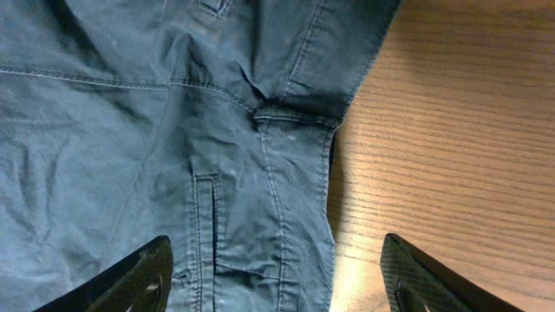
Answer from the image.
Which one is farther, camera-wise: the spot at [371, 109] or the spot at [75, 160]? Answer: spot at [75, 160]
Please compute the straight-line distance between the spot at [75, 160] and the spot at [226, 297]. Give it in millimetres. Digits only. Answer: 158
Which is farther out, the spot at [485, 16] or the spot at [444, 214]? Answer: spot at [444, 214]
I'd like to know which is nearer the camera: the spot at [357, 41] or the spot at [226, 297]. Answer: spot at [357, 41]
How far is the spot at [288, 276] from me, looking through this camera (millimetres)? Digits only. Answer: 200
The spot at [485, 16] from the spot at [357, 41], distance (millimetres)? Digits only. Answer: 67
